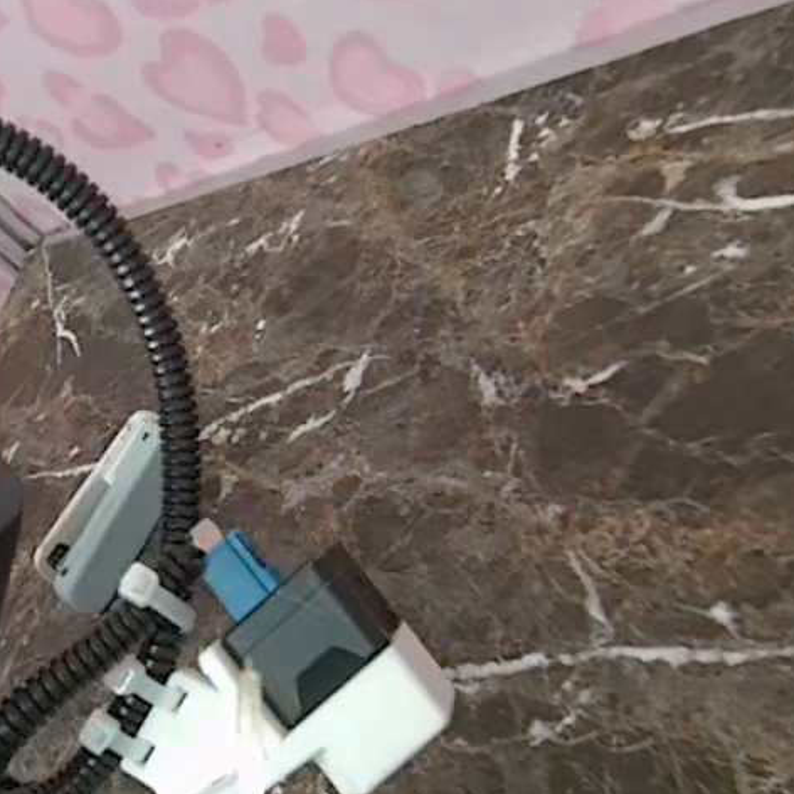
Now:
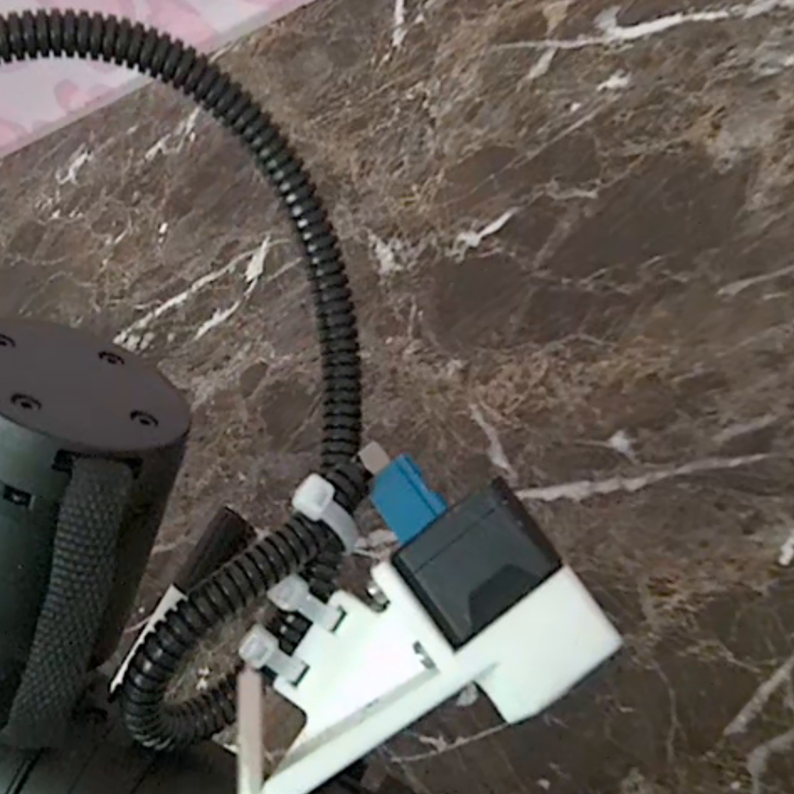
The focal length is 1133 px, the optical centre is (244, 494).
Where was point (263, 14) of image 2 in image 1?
[372, 126]
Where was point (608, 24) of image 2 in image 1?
[727, 192]
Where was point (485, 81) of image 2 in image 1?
[598, 229]
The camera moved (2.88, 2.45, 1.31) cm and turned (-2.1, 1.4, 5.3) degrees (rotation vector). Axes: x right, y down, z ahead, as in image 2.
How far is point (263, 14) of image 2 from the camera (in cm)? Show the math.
Match in image 1: (372, 126)
Lens distortion: small, but non-square pixels can throw off triangulation
Estimated depth: about 64.0 cm
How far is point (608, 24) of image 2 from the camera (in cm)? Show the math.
Match in image 1: (727, 192)
Lens distortion: small, but non-square pixels can throw off triangulation
Estimated depth: about 43.9 cm
